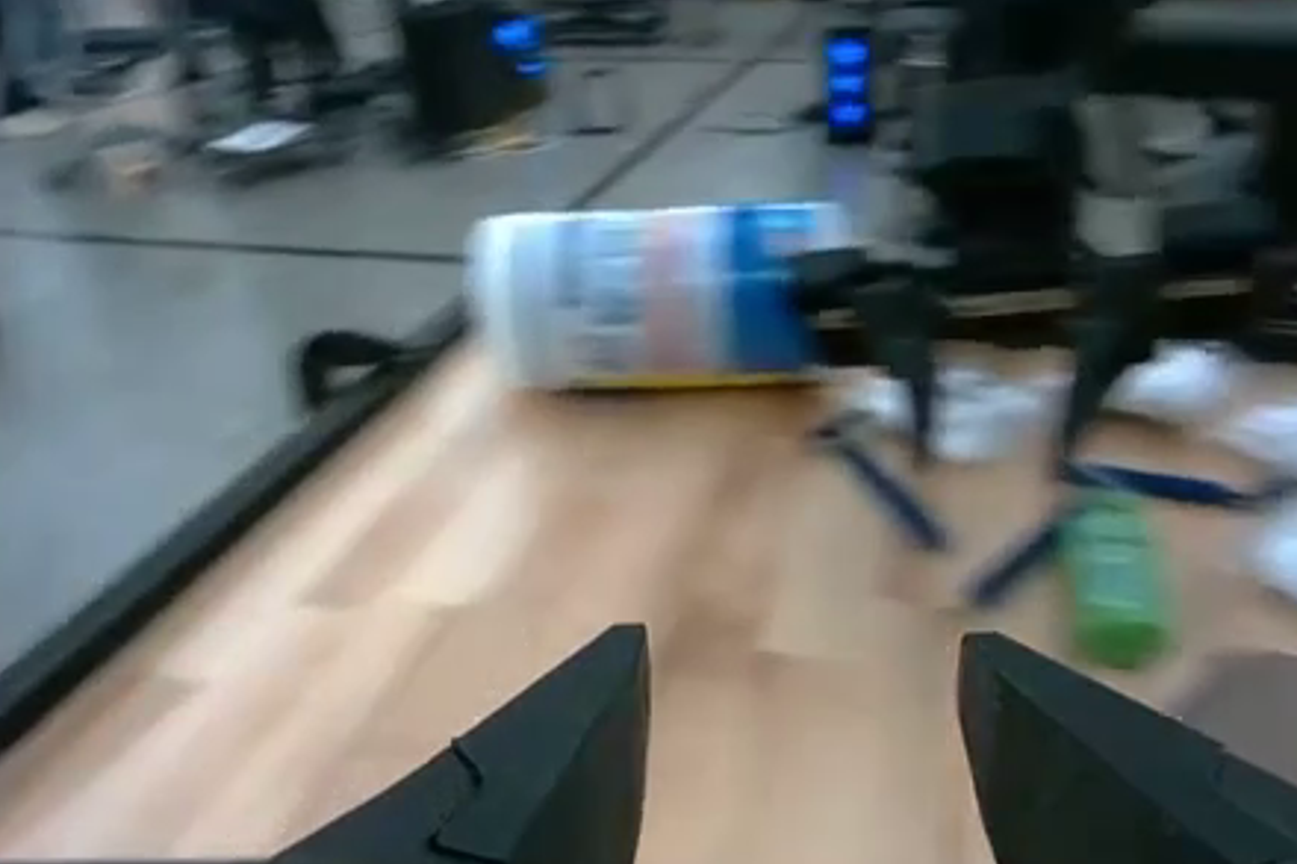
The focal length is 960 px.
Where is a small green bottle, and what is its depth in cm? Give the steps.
Pixel: (1106, 541)
Edges: (1071, 587), (1161, 571)
Span in pixels = √((1161 − 1071)² + (587 − 571)²) = 91 px
Real span ≈ 3.7 cm
Distance = focal length × real span / span in pixels = 960 × 3.7 / 91 = 39.0 cm
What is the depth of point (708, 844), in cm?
32.5
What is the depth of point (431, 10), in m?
3.835
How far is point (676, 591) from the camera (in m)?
0.437
